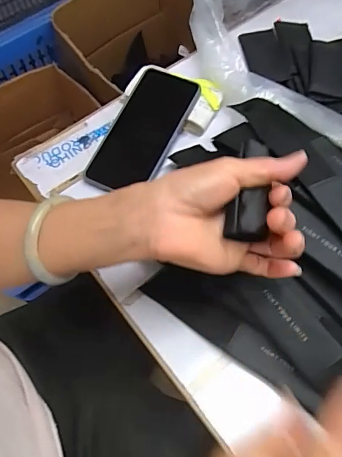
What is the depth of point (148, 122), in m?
0.49
